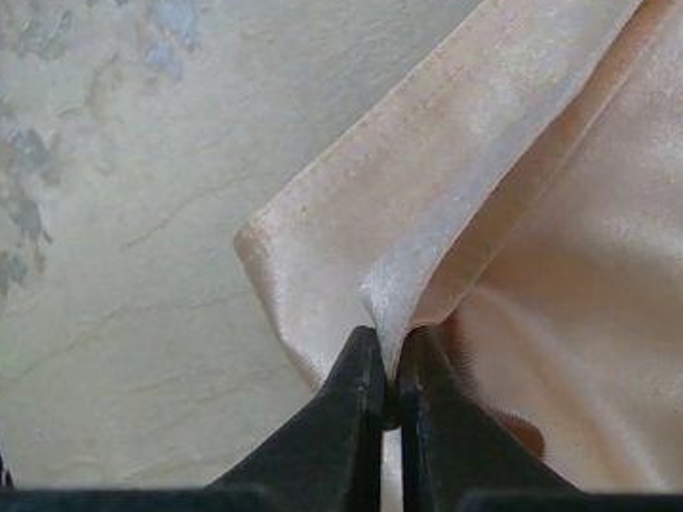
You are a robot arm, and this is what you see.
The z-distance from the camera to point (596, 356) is 150mm.
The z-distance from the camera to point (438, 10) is 171mm.
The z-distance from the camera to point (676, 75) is 139mm.
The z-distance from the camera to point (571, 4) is 152mm.
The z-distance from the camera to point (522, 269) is 157mm.
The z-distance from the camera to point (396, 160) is 174mm.
